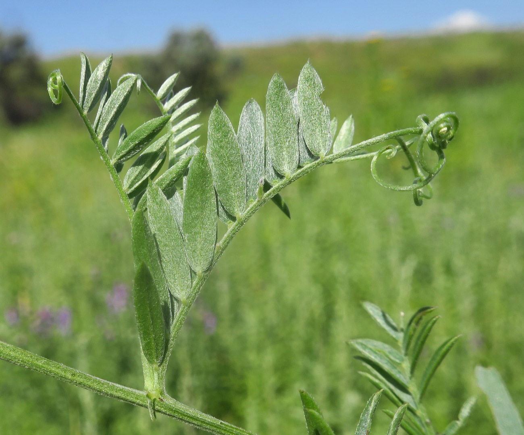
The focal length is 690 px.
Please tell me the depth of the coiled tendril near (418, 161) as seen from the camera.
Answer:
Roughly 0.126 meters
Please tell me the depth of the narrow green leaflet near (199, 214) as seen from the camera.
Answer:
Roughly 0.124 meters
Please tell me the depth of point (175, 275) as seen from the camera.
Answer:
Roughly 0.124 meters
